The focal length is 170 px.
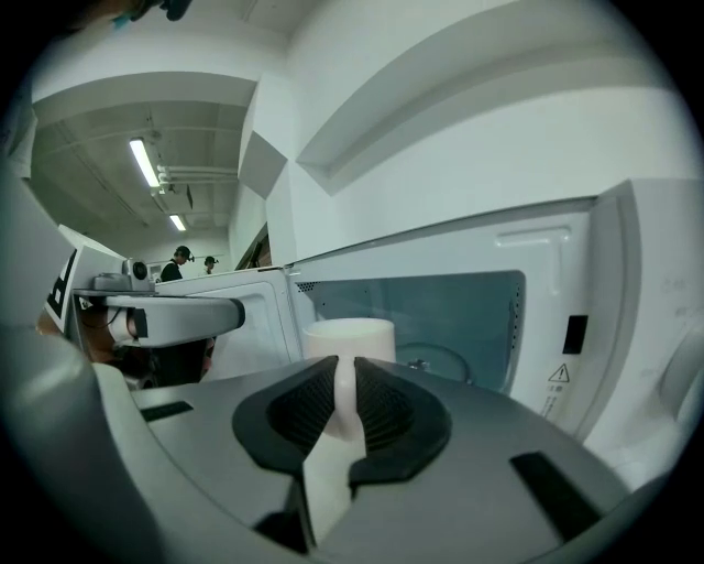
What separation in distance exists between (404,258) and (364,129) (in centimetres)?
64.1

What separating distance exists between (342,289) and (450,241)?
293 millimetres

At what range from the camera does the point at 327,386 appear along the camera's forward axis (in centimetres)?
9.4

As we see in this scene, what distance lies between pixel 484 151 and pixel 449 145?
0.094m

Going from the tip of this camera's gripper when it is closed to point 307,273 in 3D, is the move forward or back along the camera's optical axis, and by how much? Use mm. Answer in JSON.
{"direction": "forward", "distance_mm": 127}

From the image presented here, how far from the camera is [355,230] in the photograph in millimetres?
641

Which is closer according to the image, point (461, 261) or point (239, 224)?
point (461, 261)

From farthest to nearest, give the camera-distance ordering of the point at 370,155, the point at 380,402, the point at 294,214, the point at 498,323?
the point at 294,214 → the point at 370,155 → the point at 498,323 → the point at 380,402

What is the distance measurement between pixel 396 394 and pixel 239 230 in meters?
3.160

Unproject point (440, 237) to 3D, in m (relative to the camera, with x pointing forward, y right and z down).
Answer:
(0.097, 0.058, -0.025)

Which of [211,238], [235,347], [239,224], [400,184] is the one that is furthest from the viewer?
[211,238]

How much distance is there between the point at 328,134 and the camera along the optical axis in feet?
1.620

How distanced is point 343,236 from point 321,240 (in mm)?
96

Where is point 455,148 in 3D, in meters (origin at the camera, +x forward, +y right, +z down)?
(0.321, 0.272, -0.329)

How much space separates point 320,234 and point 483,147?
619mm

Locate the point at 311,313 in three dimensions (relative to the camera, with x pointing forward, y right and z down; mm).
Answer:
(294, -70, 69)

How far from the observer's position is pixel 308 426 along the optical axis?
0.071 m

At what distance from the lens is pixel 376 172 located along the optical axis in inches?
20.44

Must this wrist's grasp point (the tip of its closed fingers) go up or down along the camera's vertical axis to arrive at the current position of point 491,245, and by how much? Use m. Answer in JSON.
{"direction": "up", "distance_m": 0.070}

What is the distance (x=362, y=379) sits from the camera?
0.316 ft

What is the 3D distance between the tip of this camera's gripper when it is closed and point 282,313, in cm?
19.2

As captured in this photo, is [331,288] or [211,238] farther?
[211,238]

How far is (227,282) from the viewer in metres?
0.216

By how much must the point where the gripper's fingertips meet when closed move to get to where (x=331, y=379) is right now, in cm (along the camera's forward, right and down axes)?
(-0.8, -0.5, 1.6)

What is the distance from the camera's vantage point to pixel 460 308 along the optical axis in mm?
312

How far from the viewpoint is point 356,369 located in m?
0.101
